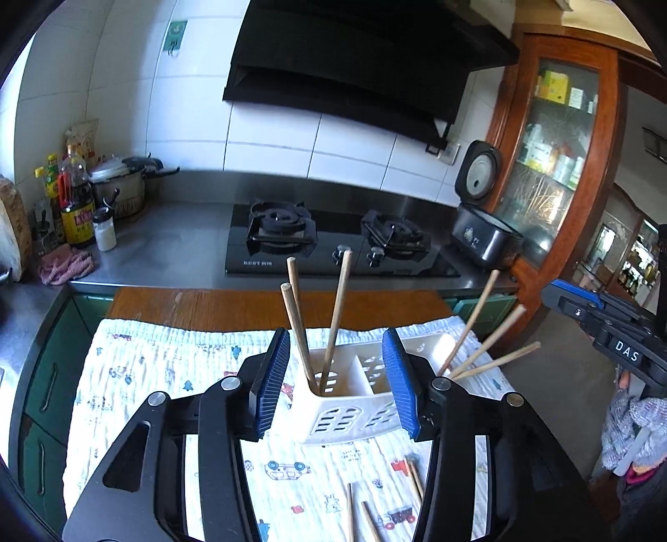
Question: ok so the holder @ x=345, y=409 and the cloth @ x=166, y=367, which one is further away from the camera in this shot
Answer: The cloth is further.

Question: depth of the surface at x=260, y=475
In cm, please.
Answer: 22.6 centimetres, roughly.

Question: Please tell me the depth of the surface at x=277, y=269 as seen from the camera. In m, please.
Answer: That's 0.623 metres.

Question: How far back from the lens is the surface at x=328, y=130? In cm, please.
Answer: It's 87.9 centimetres away.

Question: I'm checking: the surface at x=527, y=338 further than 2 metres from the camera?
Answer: No

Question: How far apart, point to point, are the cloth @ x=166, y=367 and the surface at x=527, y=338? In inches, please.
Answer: They're about 57.1 inches apart.

